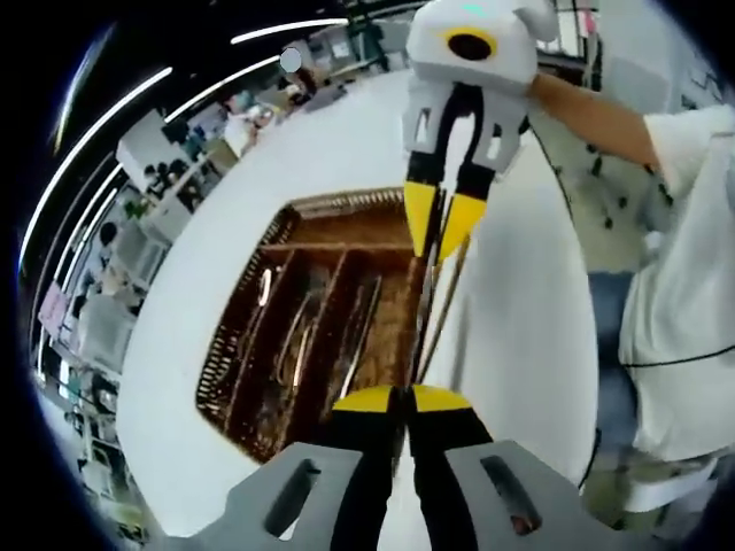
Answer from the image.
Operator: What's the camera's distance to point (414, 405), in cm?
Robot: 8.7cm
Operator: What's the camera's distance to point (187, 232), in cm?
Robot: 63.9cm
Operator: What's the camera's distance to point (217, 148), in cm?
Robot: 196.3cm
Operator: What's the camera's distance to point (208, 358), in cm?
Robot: 24.7cm
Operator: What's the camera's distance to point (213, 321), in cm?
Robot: 34.2cm
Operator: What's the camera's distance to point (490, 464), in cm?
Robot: 5.2cm
